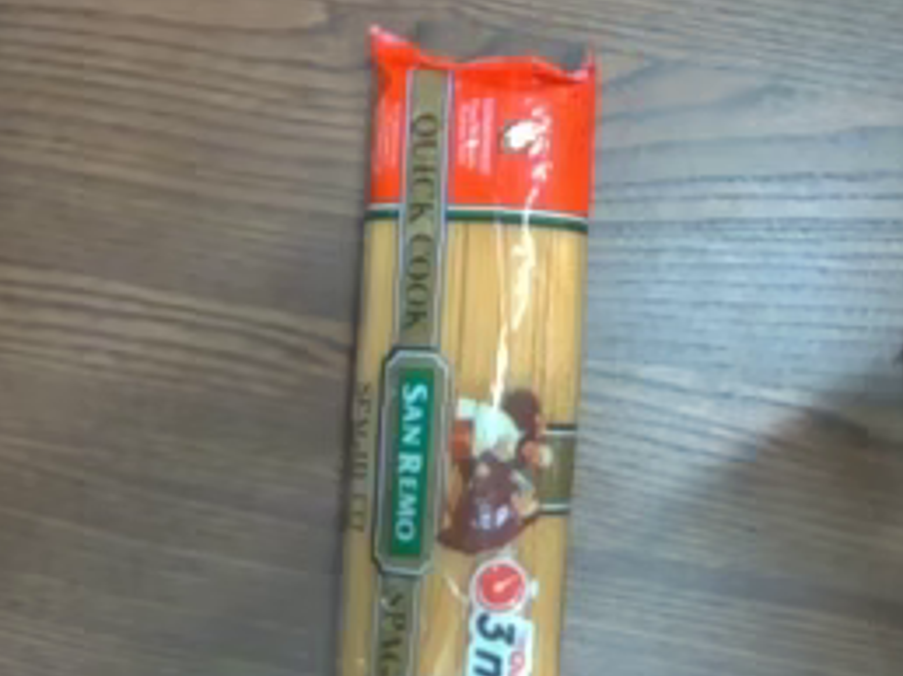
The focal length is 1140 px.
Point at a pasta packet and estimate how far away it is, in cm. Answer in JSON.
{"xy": [481, 148], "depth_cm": 41.0}
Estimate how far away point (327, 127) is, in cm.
44.5
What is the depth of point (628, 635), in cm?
43.9
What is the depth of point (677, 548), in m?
0.441
